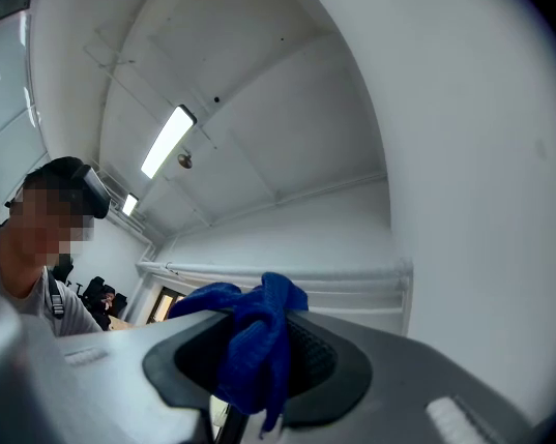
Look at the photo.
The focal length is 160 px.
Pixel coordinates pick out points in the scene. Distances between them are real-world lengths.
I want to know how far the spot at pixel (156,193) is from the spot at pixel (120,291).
2.84 meters

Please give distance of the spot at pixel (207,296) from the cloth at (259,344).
0.05 meters

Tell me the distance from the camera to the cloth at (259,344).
0.07 meters

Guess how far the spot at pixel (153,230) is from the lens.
3.55 meters

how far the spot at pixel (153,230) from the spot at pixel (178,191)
2.25 meters

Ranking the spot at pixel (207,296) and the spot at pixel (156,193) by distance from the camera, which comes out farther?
the spot at pixel (156,193)

